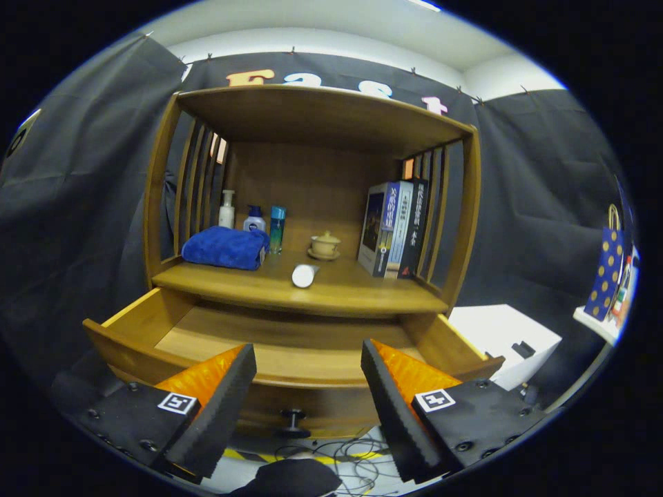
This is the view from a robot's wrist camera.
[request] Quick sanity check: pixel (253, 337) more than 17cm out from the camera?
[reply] yes
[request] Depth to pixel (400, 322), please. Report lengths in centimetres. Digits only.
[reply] 55.4
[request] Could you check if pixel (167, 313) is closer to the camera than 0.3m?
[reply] no
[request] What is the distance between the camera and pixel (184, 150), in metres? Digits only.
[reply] 0.383
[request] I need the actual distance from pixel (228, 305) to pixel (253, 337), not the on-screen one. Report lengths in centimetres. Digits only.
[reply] 15.4
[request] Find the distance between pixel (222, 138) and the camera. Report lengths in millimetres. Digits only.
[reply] 582
